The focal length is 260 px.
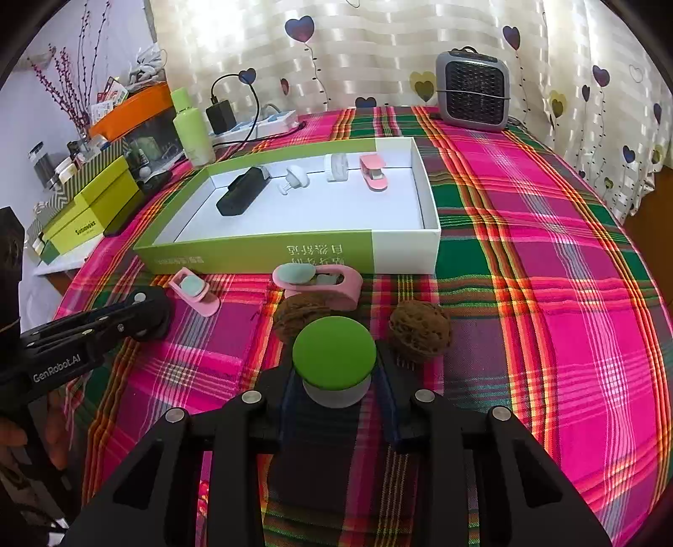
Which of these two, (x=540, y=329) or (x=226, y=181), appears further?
(x=226, y=181)

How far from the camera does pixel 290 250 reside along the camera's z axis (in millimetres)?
152

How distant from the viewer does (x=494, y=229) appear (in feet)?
0.55

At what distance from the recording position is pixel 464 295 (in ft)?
0.45

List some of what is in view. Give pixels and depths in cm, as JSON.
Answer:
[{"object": "green cap", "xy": [334, 358], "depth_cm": 9.9}, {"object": "grey heater", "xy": [472, 90], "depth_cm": 26.5}]

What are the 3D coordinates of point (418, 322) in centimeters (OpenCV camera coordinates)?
(3.7, 1.7, 10.9)

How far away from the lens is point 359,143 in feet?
0.75

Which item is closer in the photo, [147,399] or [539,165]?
[147,399]

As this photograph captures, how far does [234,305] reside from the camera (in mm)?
164

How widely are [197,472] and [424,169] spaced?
212 mm

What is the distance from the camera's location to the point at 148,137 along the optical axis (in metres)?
0.44

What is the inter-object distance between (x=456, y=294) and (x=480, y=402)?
6.5cm

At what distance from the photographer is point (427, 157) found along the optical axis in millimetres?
255

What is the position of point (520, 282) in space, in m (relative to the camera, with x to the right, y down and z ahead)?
(0.119, 0.000, 0.135)

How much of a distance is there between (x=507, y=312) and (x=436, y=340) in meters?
0.06

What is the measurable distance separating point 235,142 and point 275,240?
1.175ft

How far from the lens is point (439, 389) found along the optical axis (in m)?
0.11

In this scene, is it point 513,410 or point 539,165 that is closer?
point 513,410
